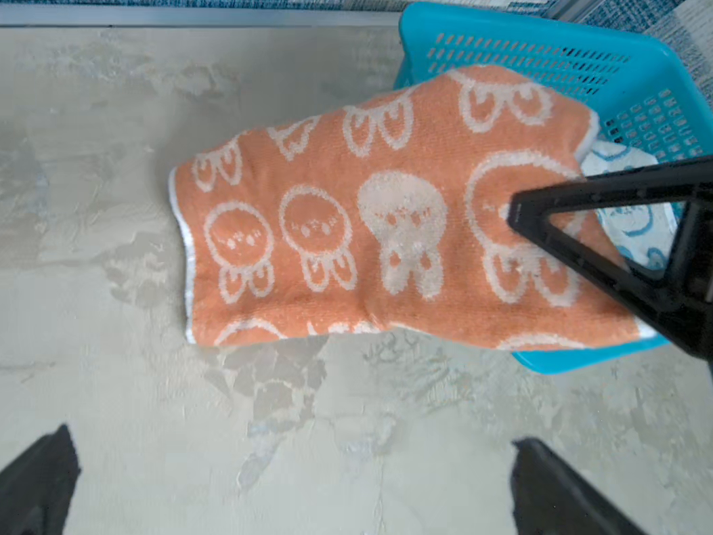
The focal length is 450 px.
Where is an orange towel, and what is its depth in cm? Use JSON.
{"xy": [369, 233], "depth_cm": 25.1}
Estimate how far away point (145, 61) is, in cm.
37.7
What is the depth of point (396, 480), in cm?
31.6
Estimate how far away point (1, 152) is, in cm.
31.1
